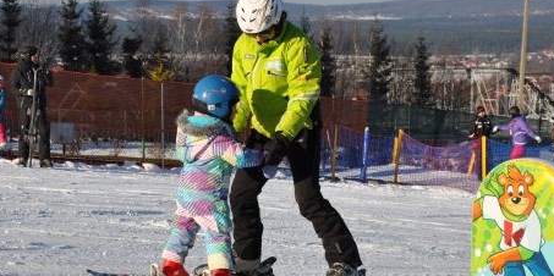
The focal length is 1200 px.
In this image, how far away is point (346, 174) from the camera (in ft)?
91.3

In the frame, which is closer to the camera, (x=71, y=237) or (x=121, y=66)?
(x=71, y=237)

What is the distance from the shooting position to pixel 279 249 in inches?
417

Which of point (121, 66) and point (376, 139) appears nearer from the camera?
point (376, 139)

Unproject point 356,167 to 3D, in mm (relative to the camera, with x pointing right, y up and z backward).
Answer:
(1963, -740, -29550)

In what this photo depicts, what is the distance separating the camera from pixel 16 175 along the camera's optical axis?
1708 centimetres

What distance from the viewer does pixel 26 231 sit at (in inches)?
408

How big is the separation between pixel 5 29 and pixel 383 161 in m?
36.1

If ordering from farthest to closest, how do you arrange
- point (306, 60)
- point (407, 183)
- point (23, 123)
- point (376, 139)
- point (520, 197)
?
point (376, 139) → point (407, 183) → point (23, 123) → point (306, 60) → point (520, 197)

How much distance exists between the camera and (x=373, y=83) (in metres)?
78.7

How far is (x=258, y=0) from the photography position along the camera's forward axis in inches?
267

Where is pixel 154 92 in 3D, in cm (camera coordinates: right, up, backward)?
(-302, 113, -2973)

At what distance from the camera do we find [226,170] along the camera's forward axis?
22.6 feet

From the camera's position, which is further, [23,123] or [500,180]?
[23,123]

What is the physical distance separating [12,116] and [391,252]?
19.5m

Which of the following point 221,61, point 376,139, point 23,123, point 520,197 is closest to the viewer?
point 520,197

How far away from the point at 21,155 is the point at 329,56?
57.5 metres

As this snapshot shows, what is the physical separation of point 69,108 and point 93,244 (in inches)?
765

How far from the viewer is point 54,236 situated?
10216mm

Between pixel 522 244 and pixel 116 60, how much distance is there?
60711 mm

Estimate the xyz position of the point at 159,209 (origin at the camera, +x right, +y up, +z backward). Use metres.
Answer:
(-1.33, -0.81, -13.60)

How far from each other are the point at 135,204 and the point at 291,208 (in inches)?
101

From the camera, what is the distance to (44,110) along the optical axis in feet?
63.2
